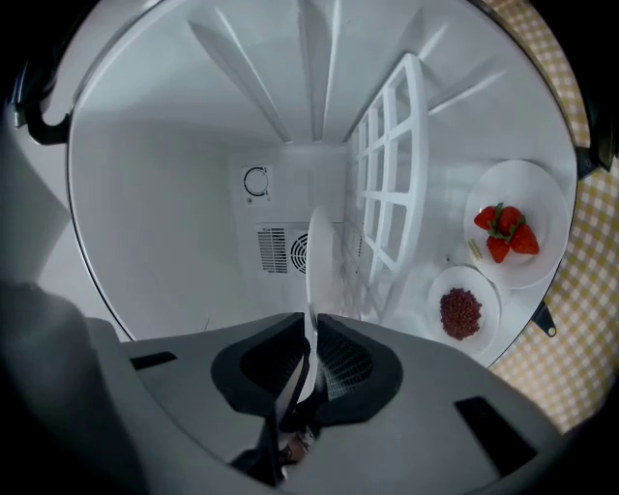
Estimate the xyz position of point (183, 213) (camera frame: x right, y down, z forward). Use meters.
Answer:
(-0.133, -0.031, 0.123)

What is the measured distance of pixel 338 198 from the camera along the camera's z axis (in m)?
0.216

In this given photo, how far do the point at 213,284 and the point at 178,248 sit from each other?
0.074 m

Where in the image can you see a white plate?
(318, 261)

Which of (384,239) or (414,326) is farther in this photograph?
(414,326)

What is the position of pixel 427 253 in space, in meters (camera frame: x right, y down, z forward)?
(0.229, 0.021, 0.243)

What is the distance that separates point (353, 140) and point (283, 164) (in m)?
0.105

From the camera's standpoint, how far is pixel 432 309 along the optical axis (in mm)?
222

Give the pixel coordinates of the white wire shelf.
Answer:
(392, 209)

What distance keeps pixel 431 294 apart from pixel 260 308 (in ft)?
1.194

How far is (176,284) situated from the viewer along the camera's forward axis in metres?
0.115

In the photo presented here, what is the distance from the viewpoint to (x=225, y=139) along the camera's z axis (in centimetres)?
13.7

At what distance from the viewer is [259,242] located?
0.249 meters

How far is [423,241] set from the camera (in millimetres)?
235

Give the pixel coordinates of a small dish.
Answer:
[465, 274]

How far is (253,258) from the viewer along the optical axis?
0.858ft

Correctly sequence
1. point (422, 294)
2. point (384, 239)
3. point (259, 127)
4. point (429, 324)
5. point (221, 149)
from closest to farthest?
point (384, 239), point (259, 127), point (221, 149), point (429, 324), point (422, 294)

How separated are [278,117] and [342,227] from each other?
172 millimetres

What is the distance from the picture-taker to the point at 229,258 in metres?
0.218

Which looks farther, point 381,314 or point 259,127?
point 259,127
